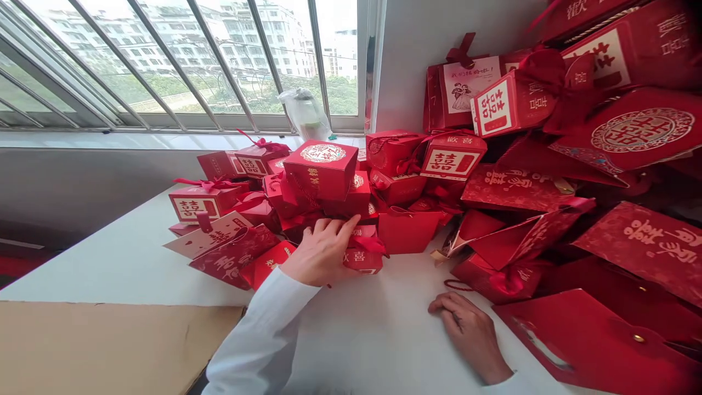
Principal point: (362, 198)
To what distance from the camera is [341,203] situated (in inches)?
13.62

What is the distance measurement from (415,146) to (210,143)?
2.542 ft

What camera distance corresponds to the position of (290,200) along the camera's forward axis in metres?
0.263

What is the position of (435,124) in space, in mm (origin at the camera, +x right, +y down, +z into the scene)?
(158, -212, 377)

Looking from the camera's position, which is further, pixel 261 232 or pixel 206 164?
pixel 206 164

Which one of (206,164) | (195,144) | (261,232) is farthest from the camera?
(195,144)

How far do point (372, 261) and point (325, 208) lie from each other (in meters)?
0.170

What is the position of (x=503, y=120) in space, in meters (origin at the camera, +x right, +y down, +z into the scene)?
(0.199, -0.146, 0.245)

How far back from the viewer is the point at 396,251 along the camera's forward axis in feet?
1.115

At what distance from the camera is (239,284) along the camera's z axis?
0.982 ft

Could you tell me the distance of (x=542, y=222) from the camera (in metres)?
0.215

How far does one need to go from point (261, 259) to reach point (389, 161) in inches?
12.80

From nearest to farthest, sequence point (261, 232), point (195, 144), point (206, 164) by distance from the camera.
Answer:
1. point (261, 232)
2. point (206, 164)
3. point (195, 144)

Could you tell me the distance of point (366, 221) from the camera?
379 millimetres

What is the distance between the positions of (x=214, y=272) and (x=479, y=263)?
428 mm

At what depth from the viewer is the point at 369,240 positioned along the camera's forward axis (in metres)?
0.255

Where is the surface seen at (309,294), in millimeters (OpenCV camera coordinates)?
(-56, 137, 186)

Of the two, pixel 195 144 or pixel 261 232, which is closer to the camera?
pixel 261 232

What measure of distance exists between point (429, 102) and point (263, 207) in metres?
0.465

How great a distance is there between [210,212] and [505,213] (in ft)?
2.147

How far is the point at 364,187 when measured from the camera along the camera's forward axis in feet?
1.124

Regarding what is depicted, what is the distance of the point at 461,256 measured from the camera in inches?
14.98
